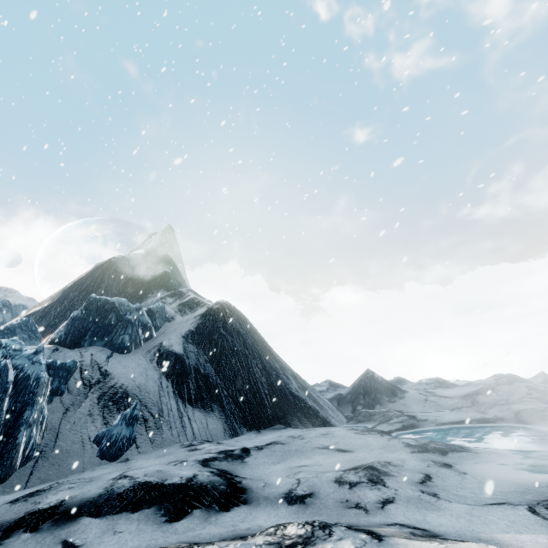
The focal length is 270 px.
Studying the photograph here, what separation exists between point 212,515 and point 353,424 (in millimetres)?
16172

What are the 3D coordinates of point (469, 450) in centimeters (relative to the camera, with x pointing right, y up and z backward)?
(626, -566, -877)

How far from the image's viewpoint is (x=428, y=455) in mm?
8297

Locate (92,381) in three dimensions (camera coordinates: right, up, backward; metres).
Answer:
(-9.63, -5.71, -14.57)

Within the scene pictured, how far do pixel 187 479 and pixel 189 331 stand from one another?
1558 cm

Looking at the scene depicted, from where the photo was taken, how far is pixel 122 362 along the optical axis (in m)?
16.8

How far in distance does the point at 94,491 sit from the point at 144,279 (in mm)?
35182

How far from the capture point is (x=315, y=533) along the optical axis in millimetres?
3533

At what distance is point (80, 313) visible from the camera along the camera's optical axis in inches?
750

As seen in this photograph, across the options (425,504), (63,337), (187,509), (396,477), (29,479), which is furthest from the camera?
(63,337)

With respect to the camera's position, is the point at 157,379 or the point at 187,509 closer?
the point at 187,509

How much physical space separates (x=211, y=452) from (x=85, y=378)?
9412mm

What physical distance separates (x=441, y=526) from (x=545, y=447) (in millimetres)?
8714

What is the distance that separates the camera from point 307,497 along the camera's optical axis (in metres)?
5.75

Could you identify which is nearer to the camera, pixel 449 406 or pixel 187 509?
pixel 187 509

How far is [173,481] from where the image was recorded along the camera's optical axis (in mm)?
6387

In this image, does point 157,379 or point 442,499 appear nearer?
point 442,499

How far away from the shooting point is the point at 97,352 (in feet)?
56.1

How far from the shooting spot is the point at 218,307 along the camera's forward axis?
23578mm

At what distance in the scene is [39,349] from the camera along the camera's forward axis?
13391mm

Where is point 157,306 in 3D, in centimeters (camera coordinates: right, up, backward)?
(-1056, -298, -2475)

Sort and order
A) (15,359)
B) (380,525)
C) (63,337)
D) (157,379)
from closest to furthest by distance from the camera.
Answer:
(380,525), (15,359), (157,379), (63,337)

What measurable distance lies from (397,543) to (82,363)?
58.2 feet
